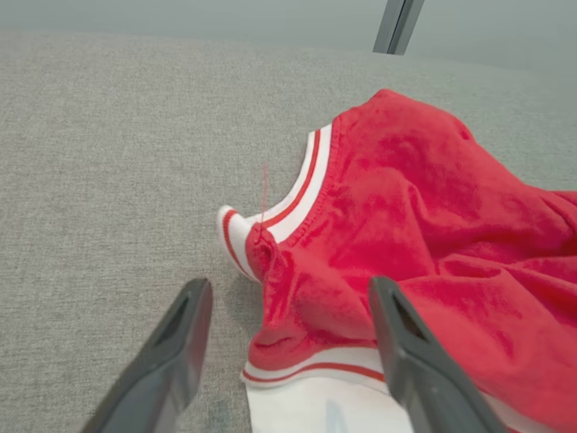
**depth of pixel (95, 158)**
Depth: 239 millimetres.

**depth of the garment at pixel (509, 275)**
Depth: 165 millimetres.

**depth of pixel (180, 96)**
Depth: 297 millimetres.

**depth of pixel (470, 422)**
Depth: 61 millimetres.

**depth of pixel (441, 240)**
Depth: 197 millimetres.

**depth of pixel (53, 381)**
Depth: 153 millimetres.

